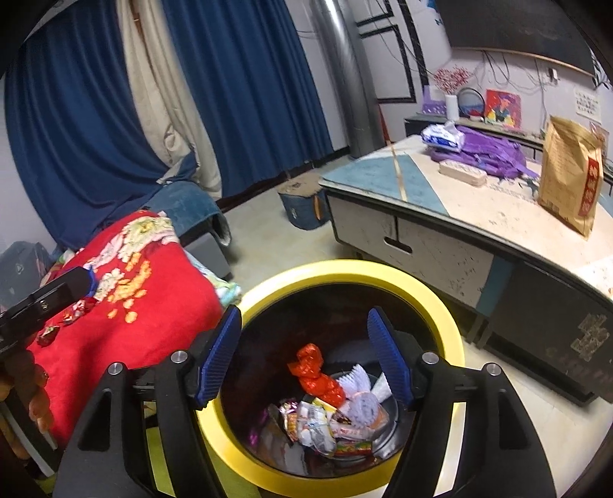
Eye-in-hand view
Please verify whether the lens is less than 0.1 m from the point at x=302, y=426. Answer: no
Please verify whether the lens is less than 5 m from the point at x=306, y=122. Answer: yes
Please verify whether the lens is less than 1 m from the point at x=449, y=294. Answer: yes
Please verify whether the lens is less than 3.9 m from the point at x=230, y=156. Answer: yes
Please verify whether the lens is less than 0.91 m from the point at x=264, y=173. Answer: no
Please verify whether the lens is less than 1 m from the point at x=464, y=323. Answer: yes
